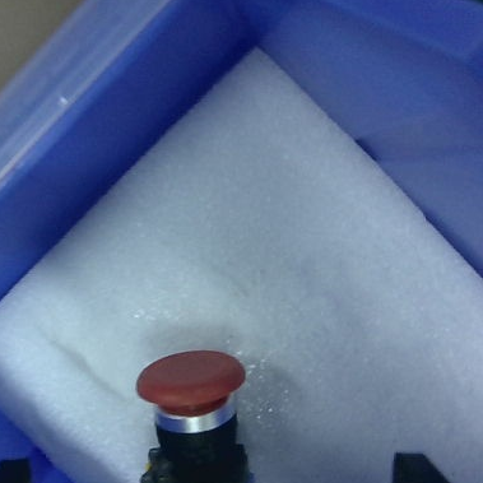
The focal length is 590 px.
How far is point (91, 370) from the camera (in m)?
0.208
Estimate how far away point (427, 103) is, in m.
0.121
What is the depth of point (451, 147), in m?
0.130
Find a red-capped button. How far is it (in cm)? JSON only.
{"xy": [190, 384], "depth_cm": 17.8}
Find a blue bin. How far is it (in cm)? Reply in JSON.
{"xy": [431, 75], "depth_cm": 11.0}
